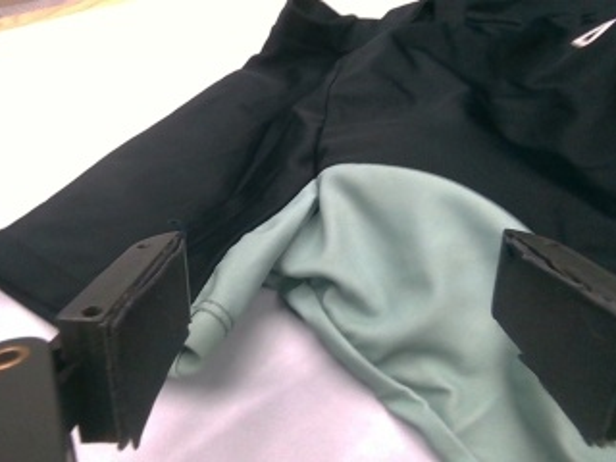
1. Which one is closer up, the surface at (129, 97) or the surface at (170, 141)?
the surface at (170, 141)
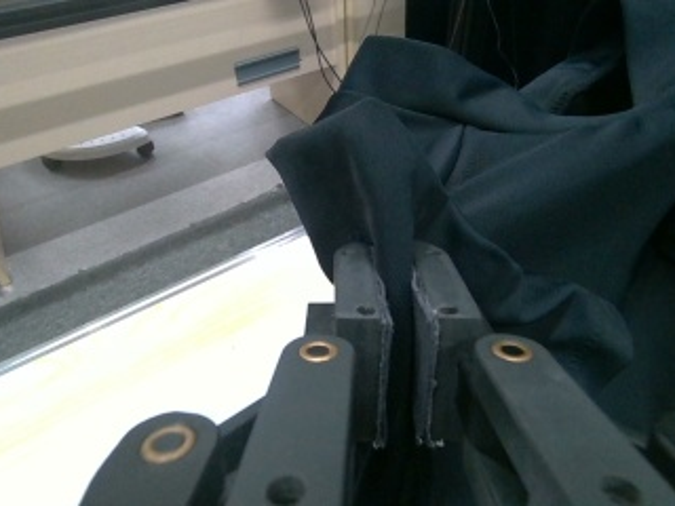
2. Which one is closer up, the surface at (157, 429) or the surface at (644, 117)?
the surface at (157, 429)
